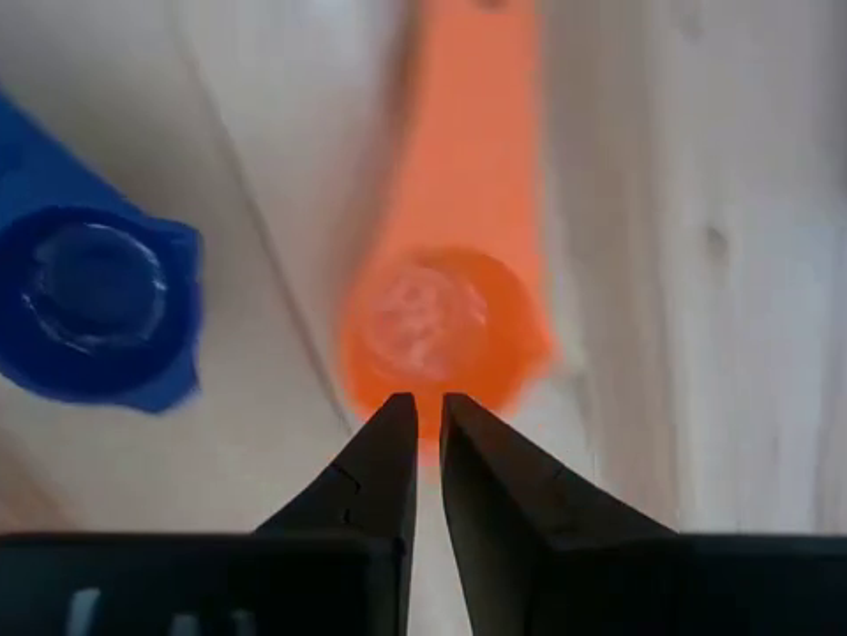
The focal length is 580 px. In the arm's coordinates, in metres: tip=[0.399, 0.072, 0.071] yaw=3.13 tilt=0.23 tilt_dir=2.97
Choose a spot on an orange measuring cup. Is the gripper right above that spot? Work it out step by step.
Orange measuring cup: at (445, 325)
Where the gripper would land: (366, 308)
Offset right in the picture ≈ 0.023 m
Offset up in the picture ≈ -0.006 m
Picture right, in the arm's axes = (cos(yaw), sin(yaw)) = (cos(3.13), sin(3.13)) = (-1.000, 0.012)
Picture up, in the arm's axes = (-sin(yaw), cos(yaw)) = (-0.012, -1.000)
Move = offset right × picture right + offset up × picture up = 0.023 × (-1.000, 0.012) + (-0.006) × (-0.012, -1.000) = (-0.023, 0.006) m
Goal = tip + move = (0.399, 0.072) + (-0.023, 0.006) = (0.376, 0.078) m
Length of the move = √((-0.023)² + 0.006²) = 0.024 m
Lined up (within 0.02 m)? 0.024 ≥ 0.02, so no
